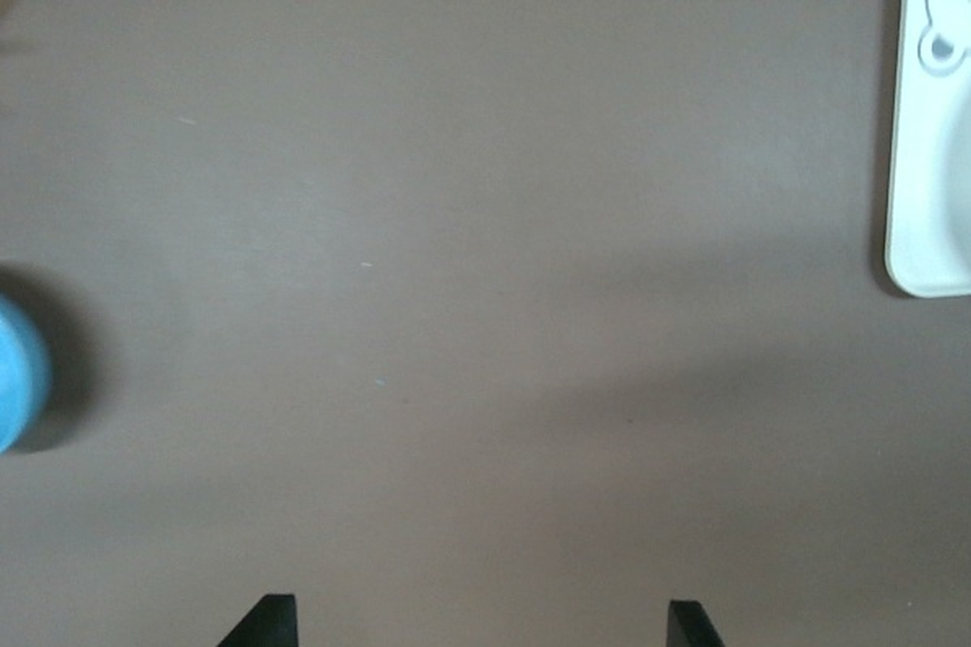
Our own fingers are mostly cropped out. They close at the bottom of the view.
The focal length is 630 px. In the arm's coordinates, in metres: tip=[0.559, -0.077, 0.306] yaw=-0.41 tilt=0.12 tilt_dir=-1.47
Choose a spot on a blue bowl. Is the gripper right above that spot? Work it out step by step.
Blue bowl: pixel (23, 352)
Spot straight below the gripper: (485, 400)
Error right in the image ≈ -0.296 m
Error up in the image ≈ 0.050 m
Image right, in the arm's axes = (cos(yaw), sin(yaw)) = (cos(-0.41), sin(-0.41)) = (0.917, -0.399)
Image up, in the arm's axes = (-sin(yaw), cos(yaw)) = (0.399, 0.917)
Move = error right * image right + error up * image up = -0.296 * (0.917, -0.399) + 0.050 * (0.399, 0.917) = (-0.251, 0.164) m
Target = tip + move = (0.559, -0.077) + (-0.251, 0.164) = (0.308, 0.087) m
Length of the move = sqrt((-0.251)^2 + 0.164^2) = 0.300 m
Lined up (within 0.02 m)? 0.300 >= 0.02, so no
